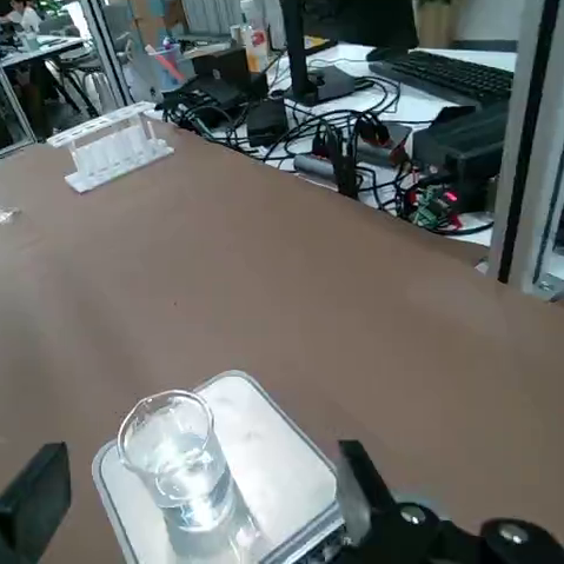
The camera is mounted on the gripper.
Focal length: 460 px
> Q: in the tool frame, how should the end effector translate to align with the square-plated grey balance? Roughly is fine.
43 millimeters right and 105 millimeters down should do it.
